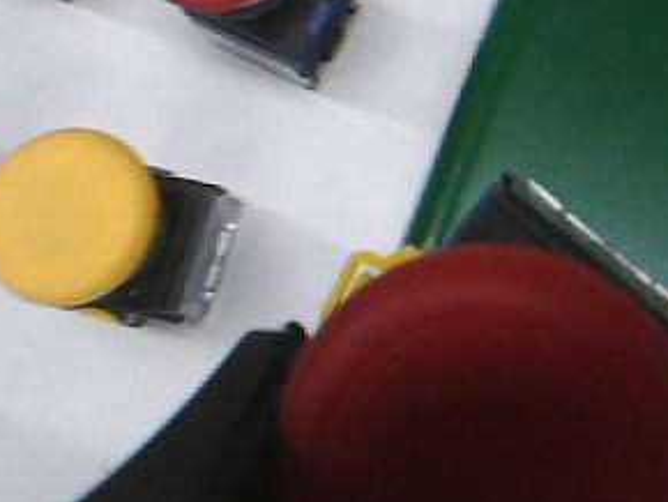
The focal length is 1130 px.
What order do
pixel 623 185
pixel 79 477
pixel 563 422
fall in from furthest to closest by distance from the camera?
pixel 79 477, pixel 623 185, pixel 563 422

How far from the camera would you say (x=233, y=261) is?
0.32 metres

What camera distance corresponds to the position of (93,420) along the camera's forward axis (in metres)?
0.32

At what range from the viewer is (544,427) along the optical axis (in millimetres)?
98

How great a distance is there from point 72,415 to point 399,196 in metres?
0.11

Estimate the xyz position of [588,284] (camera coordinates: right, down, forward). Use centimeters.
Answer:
(2.3, 0.3, 10.1)

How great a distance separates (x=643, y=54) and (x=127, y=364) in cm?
16.7

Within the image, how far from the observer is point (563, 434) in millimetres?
98

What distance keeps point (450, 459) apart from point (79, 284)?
16.3 centimetres

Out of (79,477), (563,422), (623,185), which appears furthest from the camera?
(79,477)

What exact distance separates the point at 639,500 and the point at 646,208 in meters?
0.14

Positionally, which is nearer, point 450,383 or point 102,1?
point 450,383

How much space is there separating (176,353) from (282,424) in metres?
0.22

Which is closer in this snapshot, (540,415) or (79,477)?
(540,415)

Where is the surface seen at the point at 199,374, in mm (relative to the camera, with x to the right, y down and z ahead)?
(-36, 33, 319)

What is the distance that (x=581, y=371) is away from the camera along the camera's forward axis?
0.10m

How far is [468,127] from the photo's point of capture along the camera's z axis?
244 millimetres

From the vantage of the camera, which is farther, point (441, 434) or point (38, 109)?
point (38, 109)

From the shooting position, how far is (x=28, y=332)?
1.085 feet

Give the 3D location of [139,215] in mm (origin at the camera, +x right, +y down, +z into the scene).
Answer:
(-41, -8, 249)

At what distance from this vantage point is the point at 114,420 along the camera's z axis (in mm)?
323

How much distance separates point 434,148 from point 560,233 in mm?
176

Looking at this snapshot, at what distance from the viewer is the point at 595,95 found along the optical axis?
0.24 meters
